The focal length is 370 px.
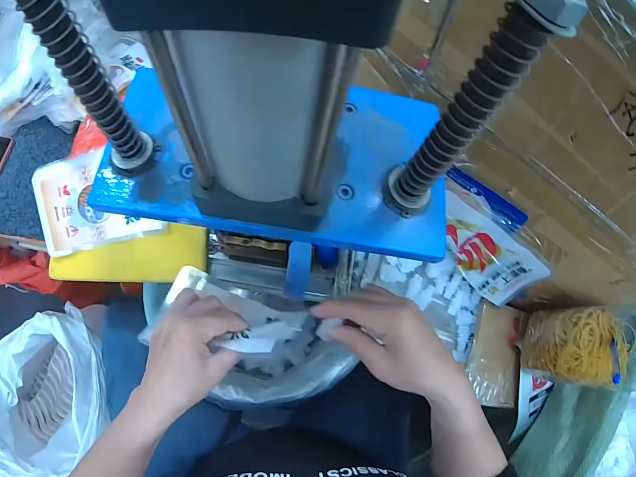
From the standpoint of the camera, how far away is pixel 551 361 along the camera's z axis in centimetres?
32.9

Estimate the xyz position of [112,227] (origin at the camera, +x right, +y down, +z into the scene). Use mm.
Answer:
(-249, -15, 394)

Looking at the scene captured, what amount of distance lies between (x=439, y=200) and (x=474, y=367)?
0.889ft

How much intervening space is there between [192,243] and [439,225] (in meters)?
0.289

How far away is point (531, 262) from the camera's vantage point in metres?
0.341

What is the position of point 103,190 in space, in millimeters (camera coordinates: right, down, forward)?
(-137, -32, 206)

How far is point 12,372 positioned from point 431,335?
836mm

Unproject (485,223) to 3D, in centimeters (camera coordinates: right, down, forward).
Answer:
(17.0, -1.5, 34.0)

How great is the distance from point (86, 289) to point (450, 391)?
918 millimetres

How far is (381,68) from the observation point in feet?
1.058

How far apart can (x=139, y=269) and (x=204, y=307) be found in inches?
5.81

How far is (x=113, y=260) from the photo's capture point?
389 millimetres

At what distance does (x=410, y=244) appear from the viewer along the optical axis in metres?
0.222

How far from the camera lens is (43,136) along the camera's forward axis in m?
0.457

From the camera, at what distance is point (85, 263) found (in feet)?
1.251

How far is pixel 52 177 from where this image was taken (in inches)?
14.02

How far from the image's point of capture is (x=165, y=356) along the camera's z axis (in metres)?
0.268
